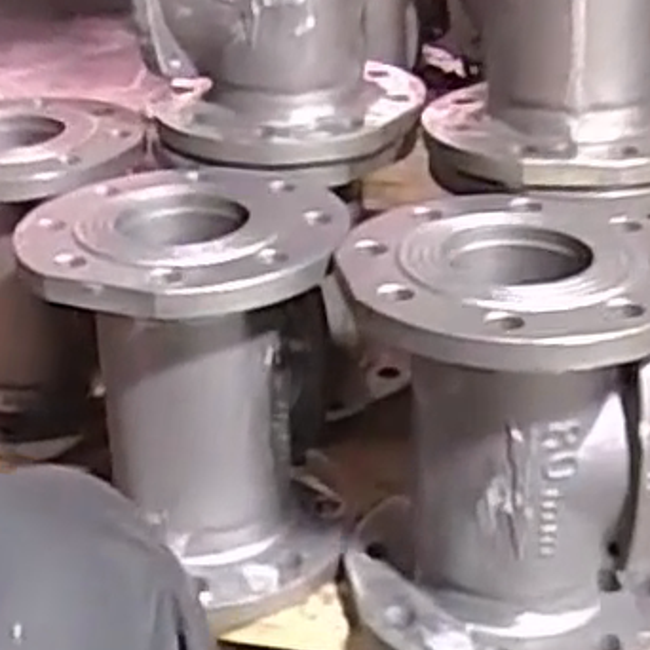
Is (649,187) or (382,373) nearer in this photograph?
(649,187)

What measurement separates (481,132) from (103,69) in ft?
5.514

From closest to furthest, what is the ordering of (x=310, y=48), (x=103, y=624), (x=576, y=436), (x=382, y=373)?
(x=103, y=624), (x=576, y=436), (x=310, y=48), (x=382, y=373)

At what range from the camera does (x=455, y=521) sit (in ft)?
2.273

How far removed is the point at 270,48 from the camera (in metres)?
0.817

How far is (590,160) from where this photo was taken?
748mm

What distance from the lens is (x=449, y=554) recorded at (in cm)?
70.5

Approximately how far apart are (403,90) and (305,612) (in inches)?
14.80

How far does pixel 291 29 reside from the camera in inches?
32.11

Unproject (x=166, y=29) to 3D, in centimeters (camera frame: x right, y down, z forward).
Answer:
(-10.7, -20.0, 82.0)

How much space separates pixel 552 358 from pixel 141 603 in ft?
0.959

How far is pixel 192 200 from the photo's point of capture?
774 millimetres

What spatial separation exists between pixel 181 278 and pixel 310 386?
0.302 m

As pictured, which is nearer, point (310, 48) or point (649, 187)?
point (649, 187)

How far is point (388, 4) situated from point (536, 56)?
633mm

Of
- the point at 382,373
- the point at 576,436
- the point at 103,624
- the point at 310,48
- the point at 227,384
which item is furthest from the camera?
the point at 382,373

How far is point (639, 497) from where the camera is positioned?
68.3 cm

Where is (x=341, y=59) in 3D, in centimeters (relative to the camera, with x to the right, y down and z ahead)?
(1.1, -18.3, 84.3)

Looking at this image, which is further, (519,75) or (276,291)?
(519,75)

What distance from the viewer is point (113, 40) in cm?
240.0

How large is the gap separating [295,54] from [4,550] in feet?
1.782

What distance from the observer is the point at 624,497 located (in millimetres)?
687

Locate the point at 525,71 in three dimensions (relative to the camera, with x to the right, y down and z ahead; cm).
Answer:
(14.0, -17.8, 85.8)
